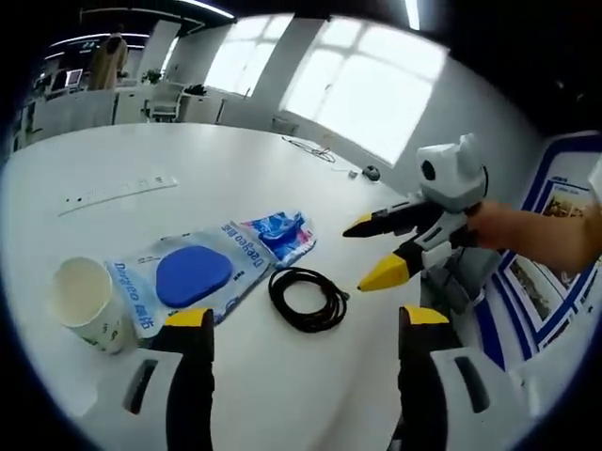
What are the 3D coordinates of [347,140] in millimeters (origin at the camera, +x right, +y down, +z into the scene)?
(482, -977, 2154)

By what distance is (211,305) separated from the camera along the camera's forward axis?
0.198 m

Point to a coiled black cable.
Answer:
[308, 299]

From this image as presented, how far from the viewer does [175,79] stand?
11.248 feet

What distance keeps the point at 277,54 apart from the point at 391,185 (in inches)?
100.26

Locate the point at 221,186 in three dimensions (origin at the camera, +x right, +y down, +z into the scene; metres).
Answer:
(-0.202, -0.088, 0.435)

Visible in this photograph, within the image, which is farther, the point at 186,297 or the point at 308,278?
the point at 308,278

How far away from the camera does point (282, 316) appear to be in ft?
0.768

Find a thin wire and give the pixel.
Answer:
(310, 147)

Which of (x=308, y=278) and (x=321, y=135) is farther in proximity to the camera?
(x=321, y=135)

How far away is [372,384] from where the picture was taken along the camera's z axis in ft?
0.614

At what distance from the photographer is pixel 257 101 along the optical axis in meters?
2.570

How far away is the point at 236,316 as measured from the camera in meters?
0.210

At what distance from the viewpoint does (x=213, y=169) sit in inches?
19.14

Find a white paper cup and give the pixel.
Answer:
[87, 303]

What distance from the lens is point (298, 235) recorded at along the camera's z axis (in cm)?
39.8

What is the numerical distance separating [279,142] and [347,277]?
3.356ft

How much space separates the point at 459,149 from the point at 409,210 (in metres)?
0.102

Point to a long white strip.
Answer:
(118,193)

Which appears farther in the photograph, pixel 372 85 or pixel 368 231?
pixel 372 85

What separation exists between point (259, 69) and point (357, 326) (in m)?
3.582
